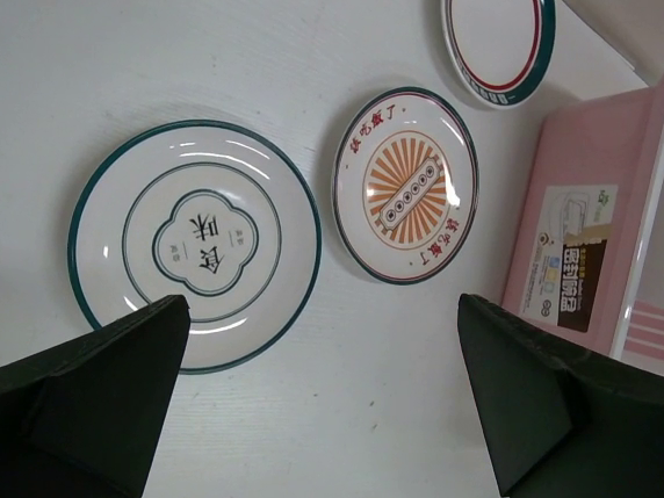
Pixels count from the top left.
<question>How far would I have to move to get from pixel (59, 463) to pixel (145, 110) in a straight line (metres)? Tell me briefly.</question>
<answer>It's about 0.264 metres.</answer>
<question>How far would I have to move to get from pixel (66, 93) to pixel (625, 163) in a straight line (metres)? Tell me briefly.</question>
<answer>It's about 0.473 metres.</answer>
<question>How far would I have to move to get from pixel (353, 390) to pixel (385, 38) in a straight line (metres)? Tell me briefly.</question>
<answer>It's about 0.322 metres.</answer>
